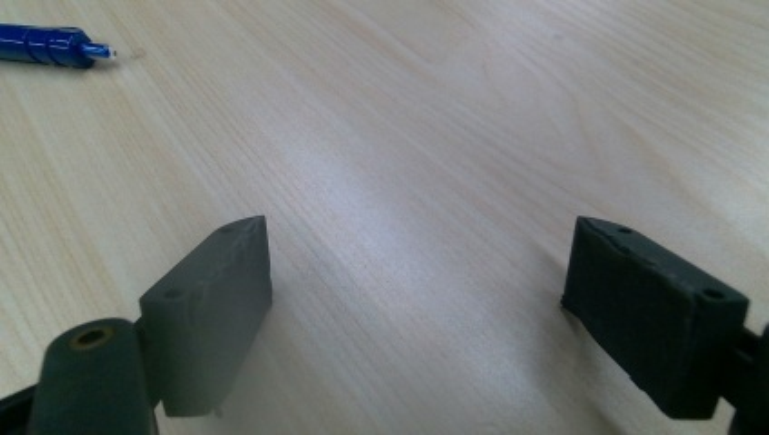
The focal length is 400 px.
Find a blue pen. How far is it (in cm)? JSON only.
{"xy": [51, 46], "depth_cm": 13.9}
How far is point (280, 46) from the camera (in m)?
0.151
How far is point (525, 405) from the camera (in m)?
0.090
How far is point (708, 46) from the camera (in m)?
0.150
